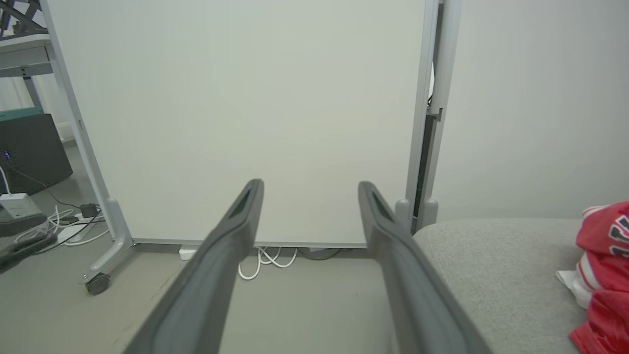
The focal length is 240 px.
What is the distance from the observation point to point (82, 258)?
0.876 metres

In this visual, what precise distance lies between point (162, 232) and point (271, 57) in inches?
27.45

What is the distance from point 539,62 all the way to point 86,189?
7.362ft

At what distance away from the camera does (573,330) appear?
209 mm

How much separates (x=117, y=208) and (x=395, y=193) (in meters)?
0.923

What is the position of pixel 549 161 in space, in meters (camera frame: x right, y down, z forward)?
(0.632, -0.041, 0.613)

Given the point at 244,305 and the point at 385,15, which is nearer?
the point at 385,15

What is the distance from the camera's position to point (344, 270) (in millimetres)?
785

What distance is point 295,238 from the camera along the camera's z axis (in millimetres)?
793

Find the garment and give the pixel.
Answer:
[604,265]

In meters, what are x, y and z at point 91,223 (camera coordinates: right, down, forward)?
(-1.031, 0.220, 1.085)

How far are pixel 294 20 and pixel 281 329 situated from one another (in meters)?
0.755

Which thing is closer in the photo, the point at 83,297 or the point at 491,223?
the point at 491,223

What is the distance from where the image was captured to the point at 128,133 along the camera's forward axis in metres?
0.699

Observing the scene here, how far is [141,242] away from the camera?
0.867m

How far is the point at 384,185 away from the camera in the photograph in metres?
0.690

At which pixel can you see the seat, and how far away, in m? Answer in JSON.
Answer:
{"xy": [491, 265], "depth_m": 0.304}

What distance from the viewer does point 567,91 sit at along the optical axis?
1.774 ft

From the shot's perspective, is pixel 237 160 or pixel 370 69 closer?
pixel 370 69
